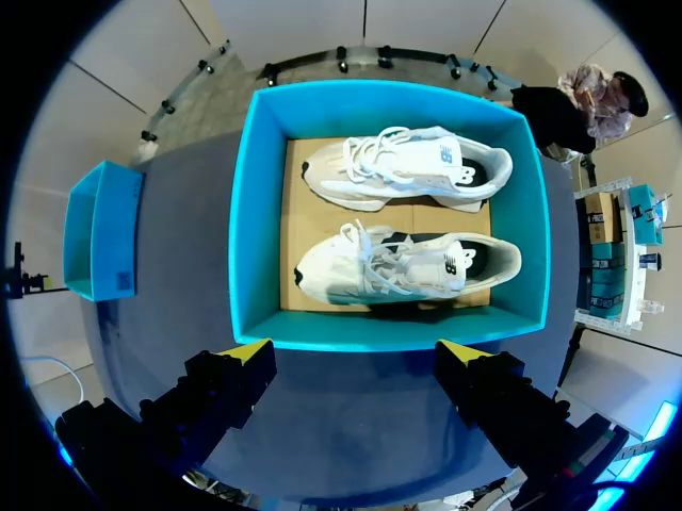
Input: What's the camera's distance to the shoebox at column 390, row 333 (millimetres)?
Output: Roughly 235 mm.
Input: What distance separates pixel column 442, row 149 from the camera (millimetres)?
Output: Close to 224 mm.
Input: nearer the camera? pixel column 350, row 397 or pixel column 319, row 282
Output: I'd say pixel column 319, row 282.
